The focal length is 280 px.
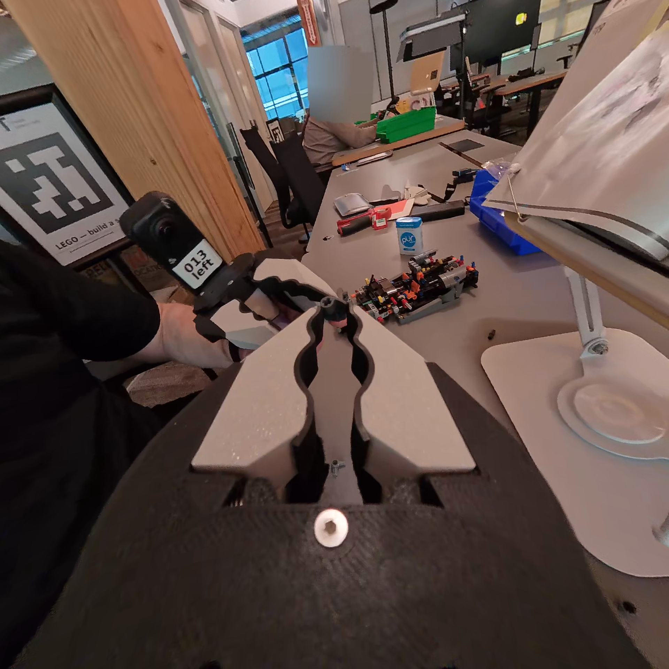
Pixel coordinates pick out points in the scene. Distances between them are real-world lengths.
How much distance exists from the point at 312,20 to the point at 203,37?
1442mm

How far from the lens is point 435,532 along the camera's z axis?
0.161 feet

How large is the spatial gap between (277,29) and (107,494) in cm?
725.9

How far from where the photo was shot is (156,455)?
0.065m

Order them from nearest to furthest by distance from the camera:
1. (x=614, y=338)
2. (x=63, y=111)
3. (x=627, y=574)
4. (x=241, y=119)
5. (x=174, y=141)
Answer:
1. (x=627, y=574)
2. (x=614, y=338)
3. (x=174, y=141)
4. (x=63, y=111)
5. (x=241, y=119)

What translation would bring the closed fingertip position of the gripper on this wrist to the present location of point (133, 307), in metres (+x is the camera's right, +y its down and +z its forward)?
(-0.294, -0.024, 0.258)

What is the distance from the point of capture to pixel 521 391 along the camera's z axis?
30.4 centimetres

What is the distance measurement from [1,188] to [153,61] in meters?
0.399

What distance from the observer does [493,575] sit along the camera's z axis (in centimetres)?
4.4

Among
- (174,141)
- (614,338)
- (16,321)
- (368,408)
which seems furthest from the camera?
(174,141)

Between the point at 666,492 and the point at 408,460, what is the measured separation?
0.291 m

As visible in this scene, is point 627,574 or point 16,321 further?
point 16,321

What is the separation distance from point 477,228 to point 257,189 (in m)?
4.578

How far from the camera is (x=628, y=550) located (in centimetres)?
19.6

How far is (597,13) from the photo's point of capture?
3.353 m

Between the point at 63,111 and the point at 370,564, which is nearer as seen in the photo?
the point at 370,564

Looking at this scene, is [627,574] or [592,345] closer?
[627,574]

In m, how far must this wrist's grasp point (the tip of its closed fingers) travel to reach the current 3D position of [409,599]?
0.124

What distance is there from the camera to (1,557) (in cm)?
20.1

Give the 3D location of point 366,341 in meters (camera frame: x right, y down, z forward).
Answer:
(0.012, 0.003, 0.105)

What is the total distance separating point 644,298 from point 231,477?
0.700 feet

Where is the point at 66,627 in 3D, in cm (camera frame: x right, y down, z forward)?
(-4.0, 4.3, 4.1)

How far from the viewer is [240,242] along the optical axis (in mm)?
703

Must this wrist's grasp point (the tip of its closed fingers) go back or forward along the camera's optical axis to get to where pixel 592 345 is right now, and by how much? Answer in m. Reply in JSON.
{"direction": "forward", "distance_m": 0.143}

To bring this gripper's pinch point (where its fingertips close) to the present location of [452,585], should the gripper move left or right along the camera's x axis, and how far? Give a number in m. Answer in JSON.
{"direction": "right", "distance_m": 0.018}

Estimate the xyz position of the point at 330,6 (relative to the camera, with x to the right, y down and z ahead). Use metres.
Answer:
(-0.074, -5.598, 4.790)

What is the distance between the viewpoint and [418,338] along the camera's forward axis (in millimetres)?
410
